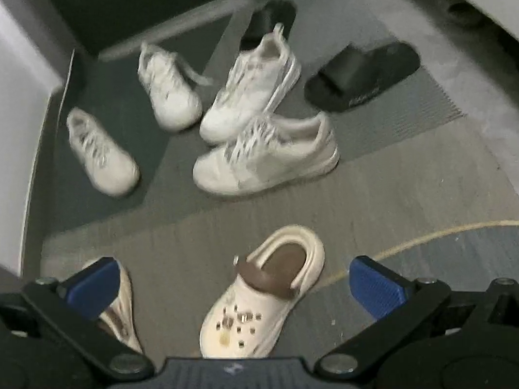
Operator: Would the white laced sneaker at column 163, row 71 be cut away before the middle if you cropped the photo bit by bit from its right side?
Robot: no
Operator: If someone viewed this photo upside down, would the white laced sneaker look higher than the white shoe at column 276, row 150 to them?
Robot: no
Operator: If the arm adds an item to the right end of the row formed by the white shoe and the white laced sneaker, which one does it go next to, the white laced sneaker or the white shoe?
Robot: the white shoe
